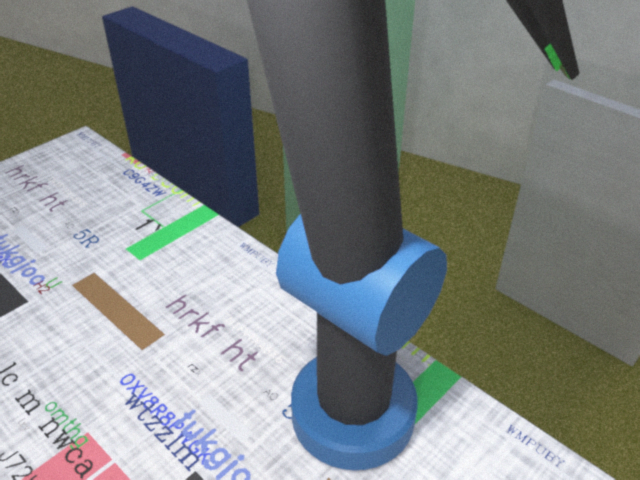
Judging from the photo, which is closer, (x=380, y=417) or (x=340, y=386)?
(x=340, y=386)

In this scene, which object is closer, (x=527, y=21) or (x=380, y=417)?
(x=380, y=417)

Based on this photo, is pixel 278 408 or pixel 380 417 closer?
pixel 380 417

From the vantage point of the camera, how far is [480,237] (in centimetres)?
224.2

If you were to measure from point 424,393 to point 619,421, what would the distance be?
50.97 inches

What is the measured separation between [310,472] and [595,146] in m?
1.29

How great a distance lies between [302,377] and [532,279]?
1.47 meters

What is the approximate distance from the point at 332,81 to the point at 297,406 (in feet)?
1.12

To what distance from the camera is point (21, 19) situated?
10.961 feet

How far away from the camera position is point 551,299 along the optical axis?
1.91 metres

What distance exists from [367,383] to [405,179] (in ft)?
6.66

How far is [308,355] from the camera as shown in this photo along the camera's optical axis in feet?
2.17

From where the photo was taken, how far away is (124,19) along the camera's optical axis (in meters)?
2.16

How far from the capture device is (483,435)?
59.1 cm

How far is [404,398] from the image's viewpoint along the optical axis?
579 millimetres

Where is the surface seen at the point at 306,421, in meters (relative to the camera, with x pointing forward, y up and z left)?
(0.561, -0.155, 0.012)

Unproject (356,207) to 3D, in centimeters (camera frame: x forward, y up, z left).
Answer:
(38.5, 1.9, -2.1)

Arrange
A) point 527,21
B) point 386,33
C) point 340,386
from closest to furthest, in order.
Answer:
point 386,33 < point 340,386 < point 527,21

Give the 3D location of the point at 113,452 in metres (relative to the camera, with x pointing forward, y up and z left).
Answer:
(0.577, -0.187, 0.182)

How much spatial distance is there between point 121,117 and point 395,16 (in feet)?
5.38

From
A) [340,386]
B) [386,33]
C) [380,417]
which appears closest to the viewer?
[386,33]

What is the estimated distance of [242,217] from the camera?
226.7 centimetres

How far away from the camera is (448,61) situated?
233.4 cm
